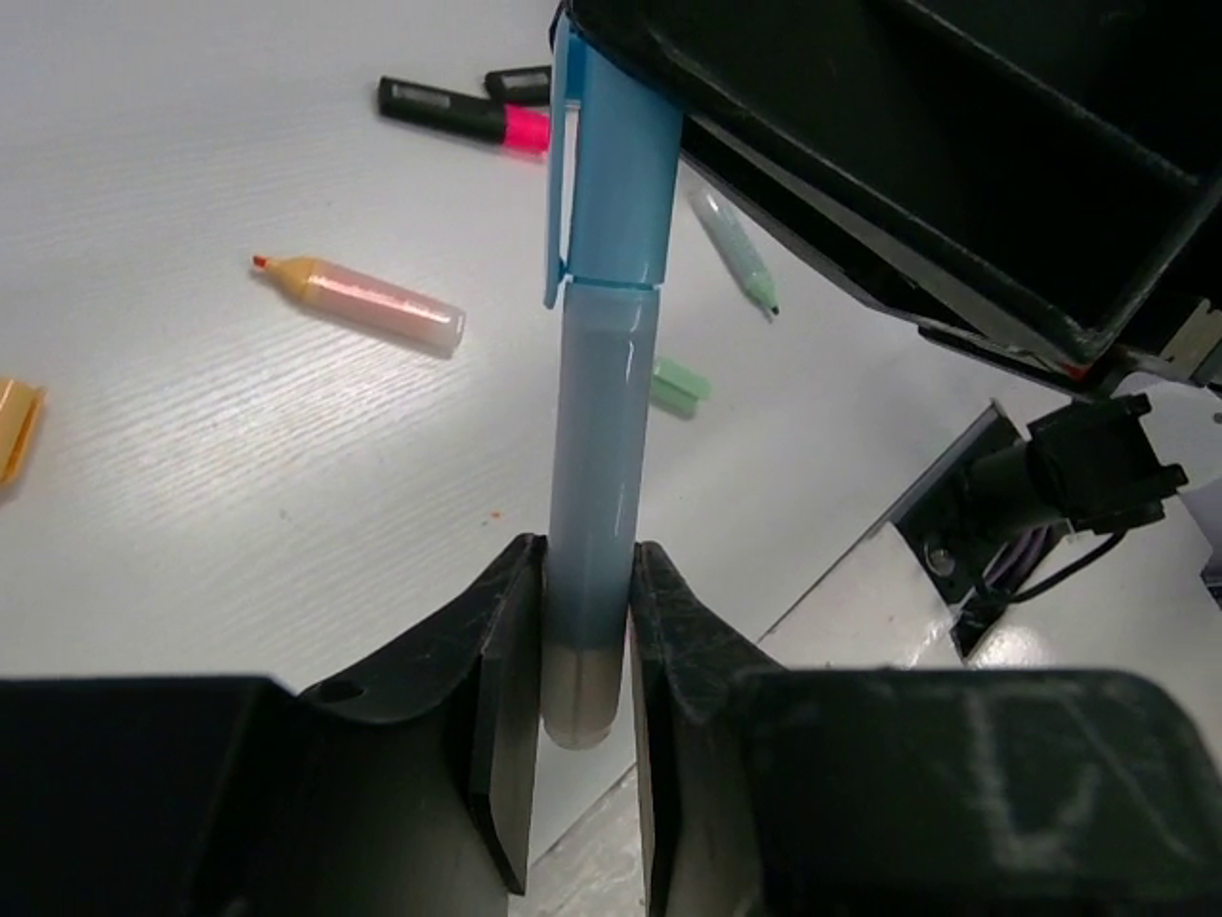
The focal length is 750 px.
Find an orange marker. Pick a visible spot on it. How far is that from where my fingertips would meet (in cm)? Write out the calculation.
Where the fingertips would meet: at (586, 550), depth ≈ 14.9 cm
Orange marker: at (319, 285), depth ≈ 36.0 cm
Ahead = object depth - fingertip depth = 36.0 - 14.9 = 21.1 cm
Right of the fingertips ≈ -13.8 cm
Down from the fingertips ≈ -10.5 cm
Distance = √(ahead² + right² + down²) = √(21.1² + (-13.8)² + (-10.5)²) = 27.3 cm
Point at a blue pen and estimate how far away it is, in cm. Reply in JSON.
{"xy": [625, 167], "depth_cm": 9.7}
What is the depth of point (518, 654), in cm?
8.6
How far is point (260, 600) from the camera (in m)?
0.311
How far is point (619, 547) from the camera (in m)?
0.119
